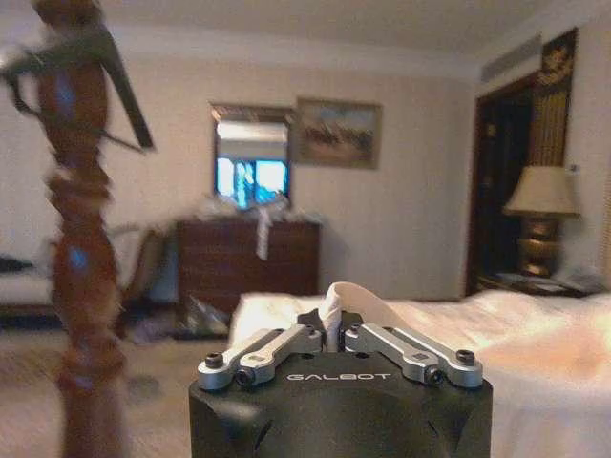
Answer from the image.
Can you tell how far the point at (266, 260) is from the camera? Use metres. Approx. 3.1 m.
Tell me the distance between the camera and the point at (192, 218). Use metres. Approx. 3.0 m.
Using depth, how far is the point at (415, 146) from the point at (460, 217)? Use metres. Approx. 0.8 m.
Is it the point at (539, 270) or the point at (442, 185) that's closer to the camera? The point at (539, 270).
What depth would a depth sensor at the camera report for the point at (415, 146)? Use metres. Approx. 3.6 m.
